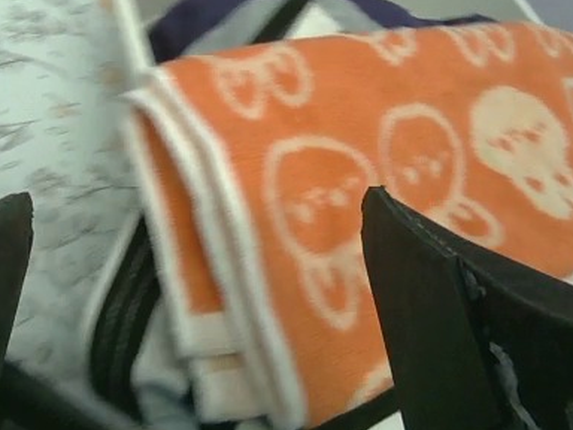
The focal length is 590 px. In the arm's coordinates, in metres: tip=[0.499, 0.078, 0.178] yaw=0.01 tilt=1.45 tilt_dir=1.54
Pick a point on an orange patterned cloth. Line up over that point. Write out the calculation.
Orange patterned cloth: at (491, 127)
Spot straight below the gripper: (142, 295)
Gap right in the picture ≈ 0.141 m
Gap up in the picture ≈ 0.074 m
Picture right, in the arm's axes = (cos(yaw), sin(yaw)) = (cos(0.01), sin(0.01)) = (1.000, 0.010)
Picture up, in the arm's axes = (-sin(yaw), cos(yaw)) = (-0.010, 1.000)
Move = gap right × picture right + gap up × picture up = 0.141 × (1.000, 0.010) + 0.074 × (-0.010, 1.000) = (0.140, 0.075) m
Goal = tip + move = (0.499, 0.078) + (0.140, 0.075) = (0.639, 0.153) m
Distance to move = √(0.140² + 0.075²) = 0.159 m
Lined up before moving (within 0.02 m)? 0.159 ≥ 0.02, so no
